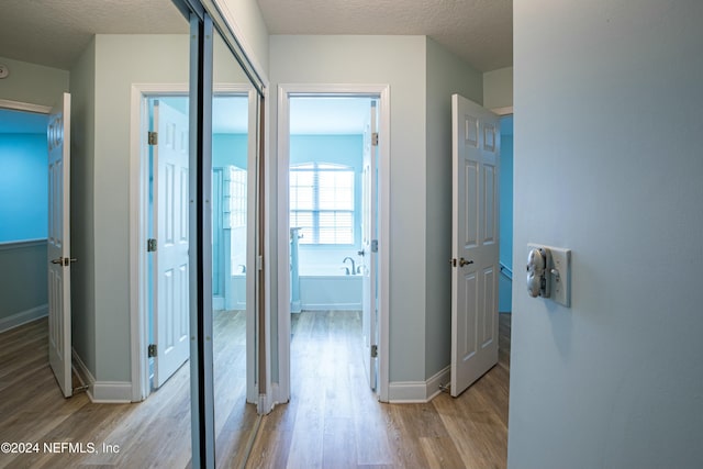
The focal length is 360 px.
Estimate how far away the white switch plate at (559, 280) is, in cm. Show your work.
Edges: (559, 248), (559, 304)
True size: about 10.6 cm
Apparent size = 304 - 248 = 56 px
Distance = focal length * true size / apparent size = 360 * 10.6 / 56 = 68.1 cm
